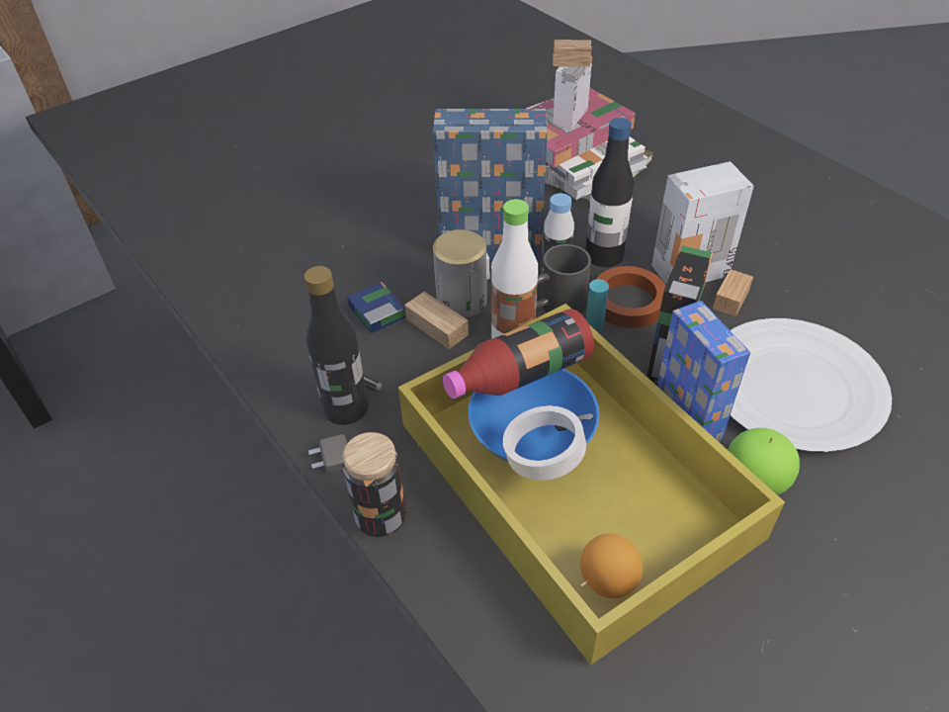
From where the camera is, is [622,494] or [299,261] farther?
[299,261]

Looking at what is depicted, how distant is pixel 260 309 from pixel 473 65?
0.79m

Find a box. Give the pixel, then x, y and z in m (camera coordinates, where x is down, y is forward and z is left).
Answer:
[489, 170], at (-0.262, 1.159, -0.022)

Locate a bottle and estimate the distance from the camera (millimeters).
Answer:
(334, 352), 965 millimeters

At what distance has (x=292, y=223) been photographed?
135.5 cm

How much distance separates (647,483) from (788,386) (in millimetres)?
257

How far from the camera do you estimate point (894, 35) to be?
3327 mm

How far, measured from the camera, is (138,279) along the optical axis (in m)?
2.39

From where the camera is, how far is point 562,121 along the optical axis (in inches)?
54.11

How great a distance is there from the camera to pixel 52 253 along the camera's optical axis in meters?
2.18

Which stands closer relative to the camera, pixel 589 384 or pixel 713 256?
pixel 589 384

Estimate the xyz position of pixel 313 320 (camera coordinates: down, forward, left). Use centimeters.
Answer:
(-4.1, 94.9, 18.6)

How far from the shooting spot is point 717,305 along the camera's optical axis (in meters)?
1.19

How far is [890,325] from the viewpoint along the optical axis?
3.825ft

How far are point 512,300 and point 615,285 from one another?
0.23m

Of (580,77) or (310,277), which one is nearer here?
(310,277)

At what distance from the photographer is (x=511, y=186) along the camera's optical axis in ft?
3.86

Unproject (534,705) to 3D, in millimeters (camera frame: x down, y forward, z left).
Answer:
(347, 815, -59)

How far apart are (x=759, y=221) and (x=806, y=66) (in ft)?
7.20
